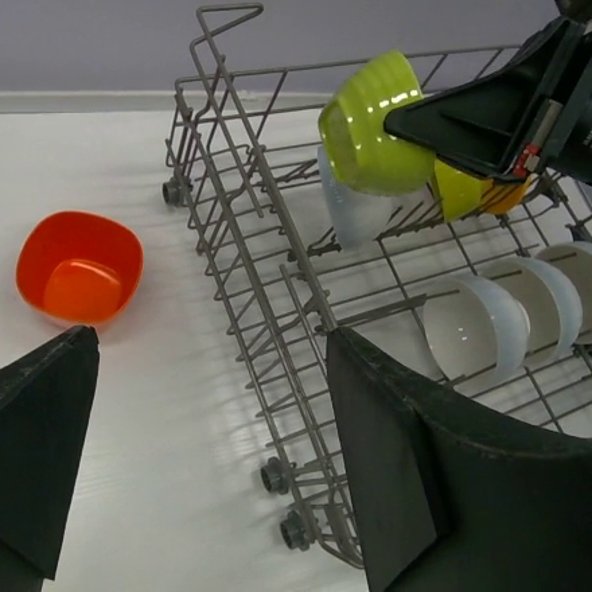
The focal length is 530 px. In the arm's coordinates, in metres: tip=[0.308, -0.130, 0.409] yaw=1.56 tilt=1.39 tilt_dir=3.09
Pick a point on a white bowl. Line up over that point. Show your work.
White bowl: at (476, 326)
Going straight down, the gripper lands at: (133, 490)
Gap right in the picture ≈ 0.317 m
Gap up in the picture ≈ 0.144 m
Picture right, in the arm's axes = (cos(yaw), sin(yaw)) = (cos(1.56), sin(1.56)) = (0.011, 1.000)
Picture up, in the arm's axes = (-sin(yaw), cos(yaw)) = (-1.000, 0.011)
Move = gap right * picture right + gap up * picture up = 0.317 * (0.011, 1.000) + 0.144 * (-1.000, 0.011) = (-0.141, 0.319) m
Target = tip + move = (0.308, -0.130) + (-0.141, 0.319) = (0.167, 0.189) m
Length of the move = sqrt((-0.141)^2 + 0.319^2) = 0.349 m
Lined up before the move (within 0.02 m)? 0.349 >= 0.02, so no
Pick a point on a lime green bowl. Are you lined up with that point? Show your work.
Lime green bowl: at (374, 162)
Going straight down, the gripper lands at: (133, 490)
Gap right in the picture ≈ 0.136 m
Gap up in the picture ≈ 0.188 m
Picture right, in the arm's axes = (cos(yaw), sin(yaw)) = (cos(1.56), sin(1.56)) = (0.011, 1.000)
Picture up, in the arm's axes = (-sin(yaw), cos(yaw)) = (-1.000, 0.011)
Move = gap right * picture right + gap up * picture up = 0.136 * (0.011, 1.000) + 0.188 * (-1.000, 0.011) = (-0.187, 0.138) m
Target = tip + move = (0.308, -0.130) + (-0.187, 0.138) = (0.121, 0.008) m
Length of the move = sqrt((-0.187)^2 + 0.138^2) = 0.232 m
Lined up (within 0.02 m)? 0.232 >= 0.02, so no
